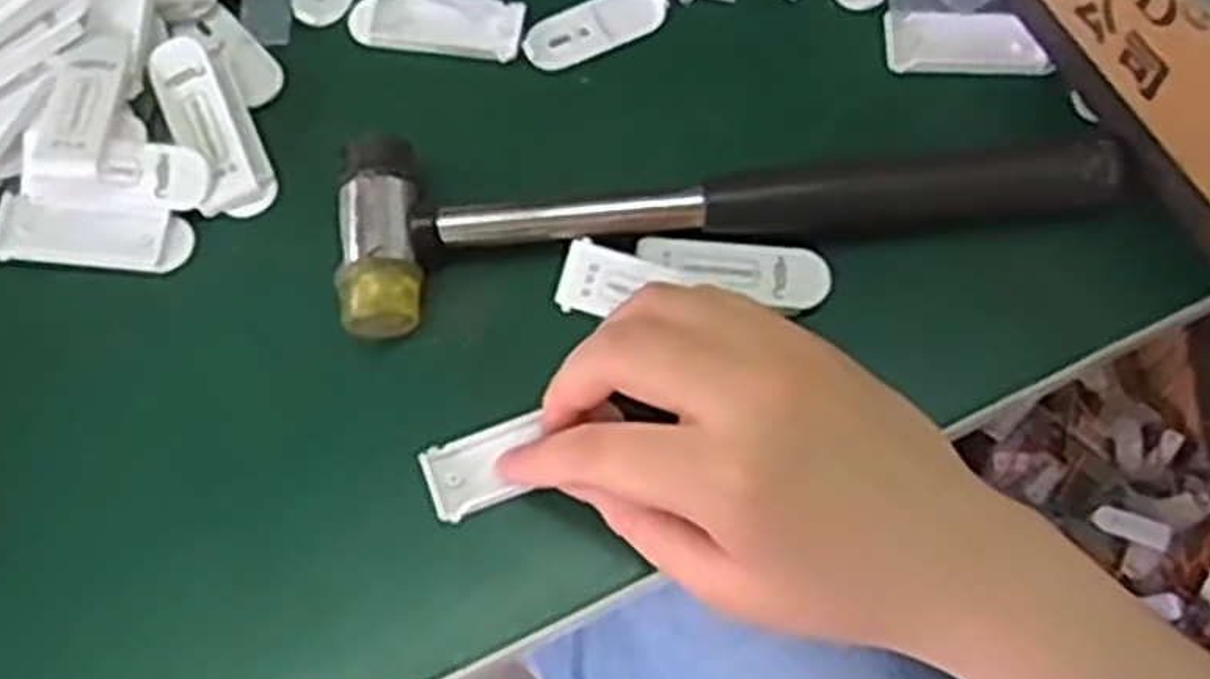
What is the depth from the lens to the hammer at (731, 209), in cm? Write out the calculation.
Edges: (337, 194), (1125, 194)
Actual size across the view ≈ 24.1 cm
Size in pixels = 1125 - 337 = 788 px
Focal length ≈ 1240 px
Depth = focal length × actual size / size in pixels = 1240 × 24.1 / 788 = 37.9 cm
